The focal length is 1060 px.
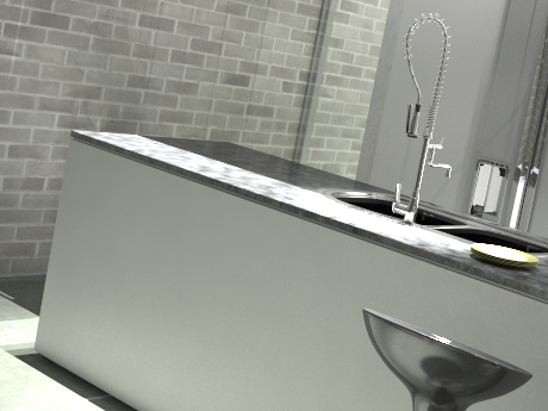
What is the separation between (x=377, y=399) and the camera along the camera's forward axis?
3.38 m

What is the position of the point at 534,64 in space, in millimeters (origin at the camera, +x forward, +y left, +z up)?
(5069, -1277, 689)

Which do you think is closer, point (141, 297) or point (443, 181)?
point (141, 297)

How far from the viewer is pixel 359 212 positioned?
3.74 metres

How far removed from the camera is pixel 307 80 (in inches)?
278

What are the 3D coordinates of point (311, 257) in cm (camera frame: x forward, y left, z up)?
(358, -13, -18)

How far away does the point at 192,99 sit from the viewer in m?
6.41

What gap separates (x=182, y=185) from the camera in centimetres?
404

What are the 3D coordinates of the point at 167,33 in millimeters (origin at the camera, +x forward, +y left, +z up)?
(6153, 611, 991)

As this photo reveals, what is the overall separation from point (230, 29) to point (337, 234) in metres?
3.23

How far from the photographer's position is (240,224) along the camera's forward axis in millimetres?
3822

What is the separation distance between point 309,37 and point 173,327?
11.0 ft

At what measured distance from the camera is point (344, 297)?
348 cm

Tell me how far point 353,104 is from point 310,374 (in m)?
3.45

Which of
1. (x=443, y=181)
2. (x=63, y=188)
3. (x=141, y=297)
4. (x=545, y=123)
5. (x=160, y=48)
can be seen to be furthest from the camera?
(x=160, y=48)

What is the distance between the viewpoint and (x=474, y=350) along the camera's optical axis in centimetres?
283

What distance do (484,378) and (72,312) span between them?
7.95 ft

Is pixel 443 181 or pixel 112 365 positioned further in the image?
pixel 443 181

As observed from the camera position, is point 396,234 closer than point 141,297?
Yes

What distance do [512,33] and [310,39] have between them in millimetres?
2069

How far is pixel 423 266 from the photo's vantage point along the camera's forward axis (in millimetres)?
3253

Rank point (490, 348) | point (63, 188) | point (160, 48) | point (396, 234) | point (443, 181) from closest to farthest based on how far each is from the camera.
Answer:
point (490, 348)
point (396, 234)
point (63, 188)
point (443, 181)
point (160, 48)

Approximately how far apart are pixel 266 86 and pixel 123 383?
2.98 metres
